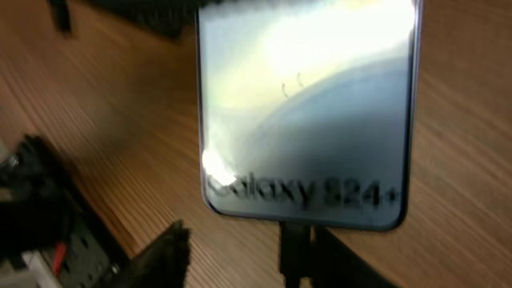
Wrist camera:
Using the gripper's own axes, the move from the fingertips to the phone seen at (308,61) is 0.7 in to the right, 2.4 in up and 0.8 in forward.
